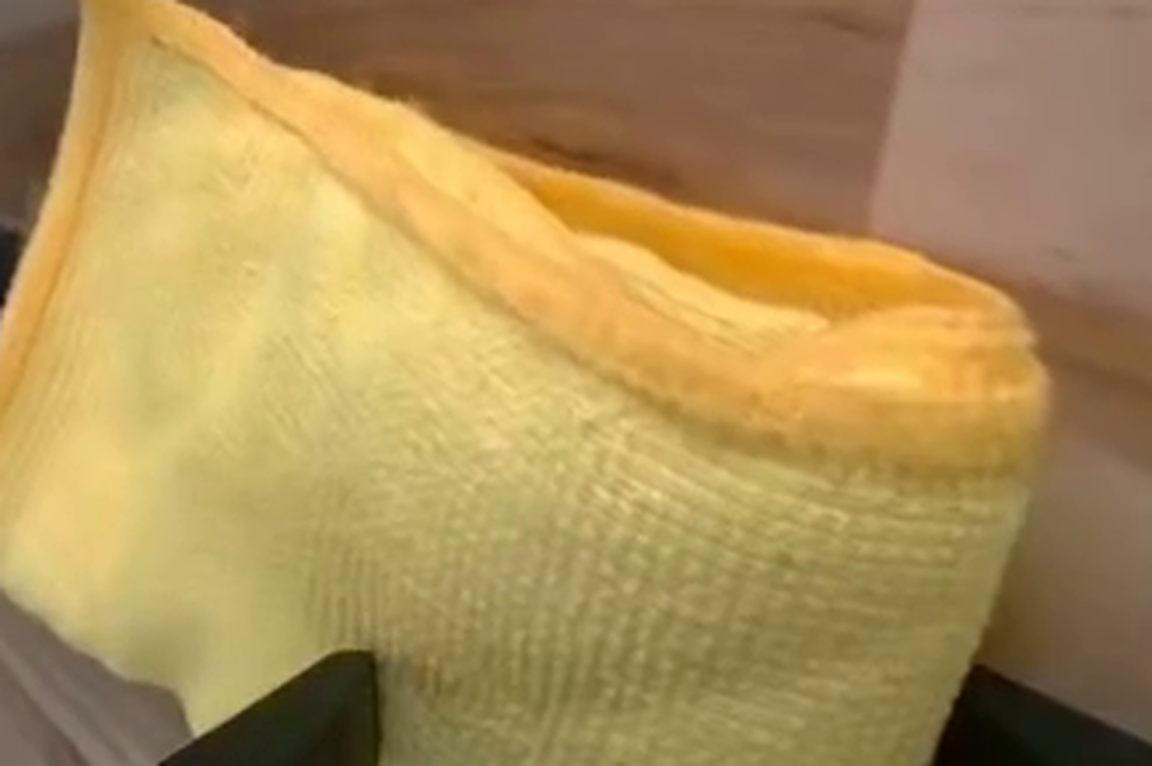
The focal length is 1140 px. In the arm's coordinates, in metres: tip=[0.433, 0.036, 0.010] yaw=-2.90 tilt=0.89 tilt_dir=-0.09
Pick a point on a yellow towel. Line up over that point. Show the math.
Yellow towel: pixel (540, 431)
Spot straight below the gripper: (649, 699)
Error right in the image: about 0.002 m
Error up in the image: about 0.026 m
Image right, in the arm's axes = (cos(yaw), sin(yaw)) = (cos(-2.90), sin(-2.90)) = (-0.971, -0.239)
Image up, in the arm's axes = (-sin(yaw), cos(yaw)) = (0.239, -0.971)
Move = error right * image right + error up * image up = 0.002 * (-0.971, -0.239) + 0.026 * (0.239, -0.971) = (0.004, -0.026) m
Goal = tip + move = (0.433, 0.036) + (0.004, -0.026) = (0.437, 0.010) m
Length of the move = sqrt(0.004^2 + (-0.026)^2) = 0.026 m
Lined up before moving (within 0.02 m)? 0.026 >= 0.02, so no
